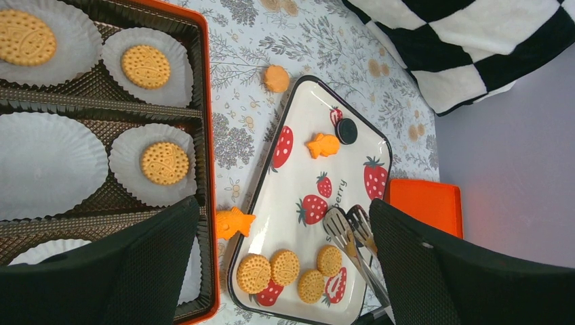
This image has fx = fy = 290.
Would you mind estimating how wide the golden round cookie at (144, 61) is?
0.047 m

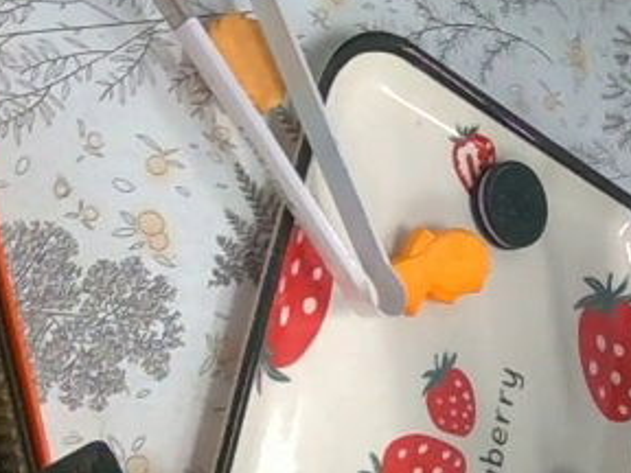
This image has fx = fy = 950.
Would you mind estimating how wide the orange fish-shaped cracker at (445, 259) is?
0.036 m

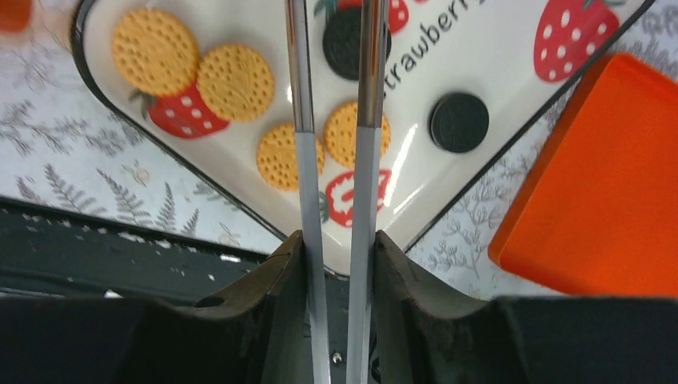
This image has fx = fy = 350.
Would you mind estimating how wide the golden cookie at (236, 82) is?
0.047 m

